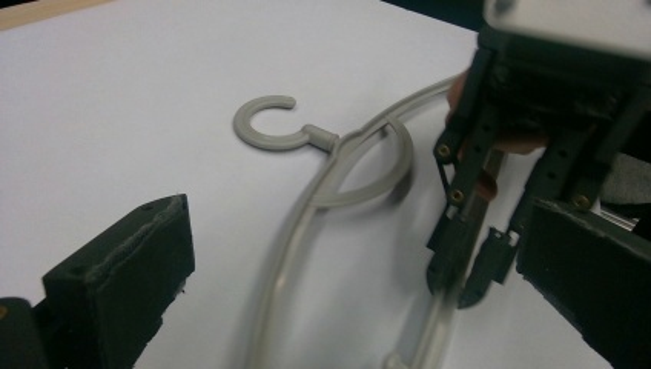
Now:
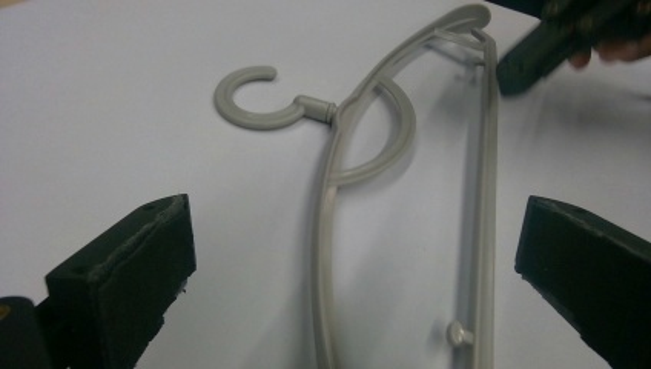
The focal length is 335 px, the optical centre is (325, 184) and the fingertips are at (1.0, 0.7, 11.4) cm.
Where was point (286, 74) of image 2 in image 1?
[304, 104]
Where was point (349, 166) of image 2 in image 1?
[336, 193]
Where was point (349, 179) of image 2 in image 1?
[328, 203]
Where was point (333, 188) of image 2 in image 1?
[312, 209]
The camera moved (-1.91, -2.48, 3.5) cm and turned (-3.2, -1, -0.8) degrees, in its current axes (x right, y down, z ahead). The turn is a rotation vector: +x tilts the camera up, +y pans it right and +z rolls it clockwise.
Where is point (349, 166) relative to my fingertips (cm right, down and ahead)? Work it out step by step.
In image 1: (336, 193)
Lens distortion: small
With the camera's turn undone = (336, 193) rotated by (3.2, 1, 0.8) degrees = (342, 174)
Shift in y = 174 - 166 = 8 px, too small to triangulate
Depth ~ 21.0 cm
Right of the camera = (x - centre x) * depth / focal length = (349 - 325) * 21.0 / 335 = 1.5 cm
Down from the camera = (y - centre y) * depth / focal length = (166 - 184) * 21.0 / 335 = -1.1 cm
Offset = (right, down, depth) - fingertips = (1.5, -1.1, 21.0) - (1.0, 0.7, 11.4) = (0.5, -1.8, 9.6) cm
Would closing now pinch that exact spot? no
